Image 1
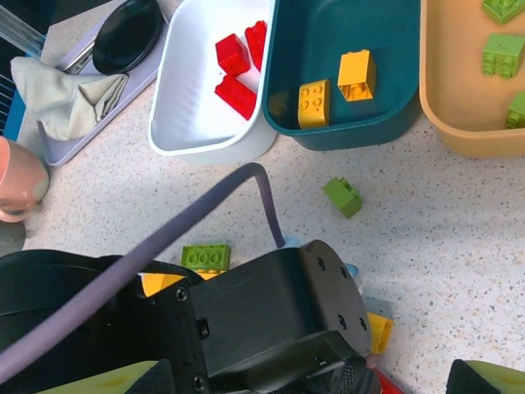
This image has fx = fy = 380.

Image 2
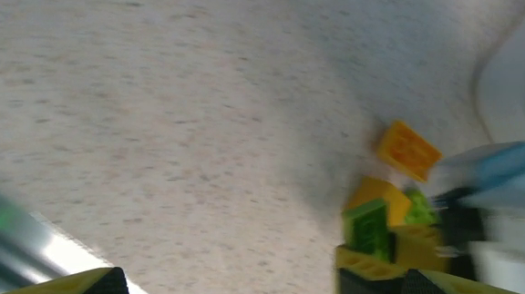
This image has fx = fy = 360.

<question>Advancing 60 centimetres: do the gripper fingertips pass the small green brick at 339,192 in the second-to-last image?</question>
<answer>yes</answer>
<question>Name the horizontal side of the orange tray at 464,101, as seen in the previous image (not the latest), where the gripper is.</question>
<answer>left</answer>
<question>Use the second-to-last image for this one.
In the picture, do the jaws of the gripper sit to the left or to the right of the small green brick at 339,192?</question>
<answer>left</answer>
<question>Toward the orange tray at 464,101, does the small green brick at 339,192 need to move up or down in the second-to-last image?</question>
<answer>up</answer>
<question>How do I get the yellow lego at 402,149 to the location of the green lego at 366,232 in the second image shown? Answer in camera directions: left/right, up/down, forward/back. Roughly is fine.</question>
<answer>left by 5 centimetres / down by 6 centimetres / back by 6 centimetres</answer>
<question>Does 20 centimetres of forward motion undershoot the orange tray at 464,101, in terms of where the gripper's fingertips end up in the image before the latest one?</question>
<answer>yes</answer>
